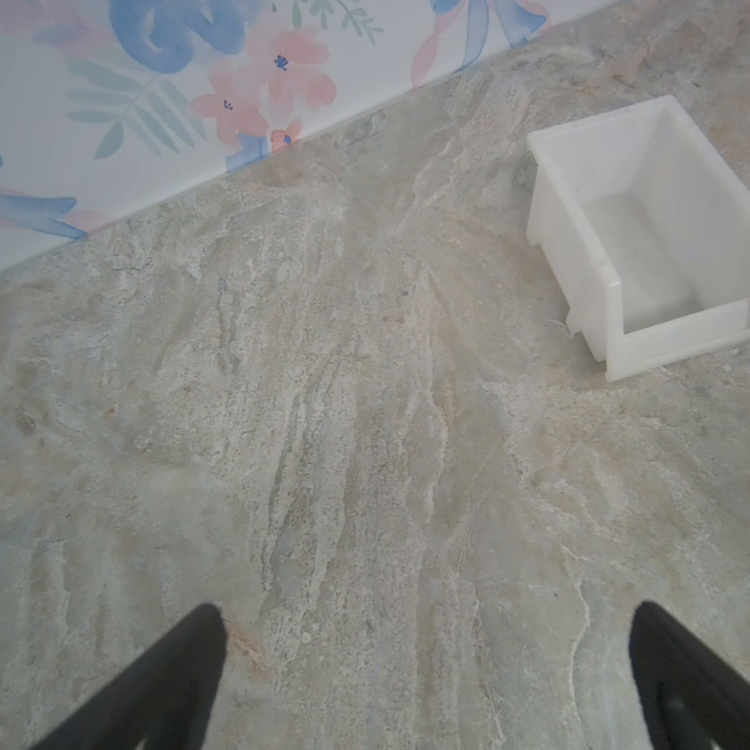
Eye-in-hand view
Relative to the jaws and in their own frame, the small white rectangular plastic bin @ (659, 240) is 19.9 centimetres to the right, 2.2 centimetres up and 31.1 centimetres forward.
